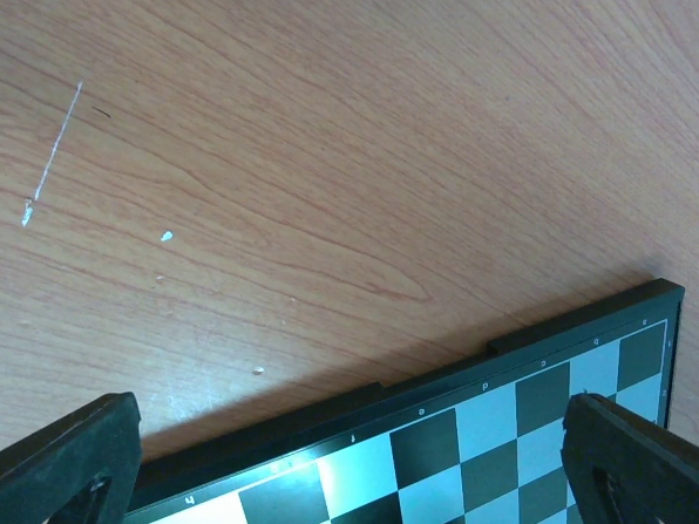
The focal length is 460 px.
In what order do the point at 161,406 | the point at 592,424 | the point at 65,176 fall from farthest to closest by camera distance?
the point at 161,406, the point at 65,176, the point at 592,424

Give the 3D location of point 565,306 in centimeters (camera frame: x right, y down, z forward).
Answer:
(10.8, 2.2, 22.7)

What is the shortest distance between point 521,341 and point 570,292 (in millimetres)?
41

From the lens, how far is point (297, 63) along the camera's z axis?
0.499ft

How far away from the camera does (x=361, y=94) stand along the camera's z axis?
16.3 centimetres

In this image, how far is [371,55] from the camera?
0.160 meters

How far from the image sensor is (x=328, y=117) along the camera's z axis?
0.528 feet

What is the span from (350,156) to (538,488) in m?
0.194

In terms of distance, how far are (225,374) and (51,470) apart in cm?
10.8

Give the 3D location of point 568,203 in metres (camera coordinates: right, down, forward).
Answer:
(0.100, -0.027, 0.209)

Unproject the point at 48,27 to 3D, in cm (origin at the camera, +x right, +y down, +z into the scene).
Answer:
(-8.5, -6.6, 12.7)

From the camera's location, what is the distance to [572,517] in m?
0.252

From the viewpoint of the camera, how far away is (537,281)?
21.6 centimetres

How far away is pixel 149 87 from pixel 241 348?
0.313 feet

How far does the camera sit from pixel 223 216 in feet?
0.518

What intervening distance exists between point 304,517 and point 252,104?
6.31 inches

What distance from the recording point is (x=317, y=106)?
0.520 feet

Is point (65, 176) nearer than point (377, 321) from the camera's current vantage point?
Yes

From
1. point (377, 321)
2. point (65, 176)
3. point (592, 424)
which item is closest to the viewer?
point (592, 424)

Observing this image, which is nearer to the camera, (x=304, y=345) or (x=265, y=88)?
(x=265, y=88)

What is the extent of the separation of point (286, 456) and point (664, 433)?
0.134 meters

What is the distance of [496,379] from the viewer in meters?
0.202
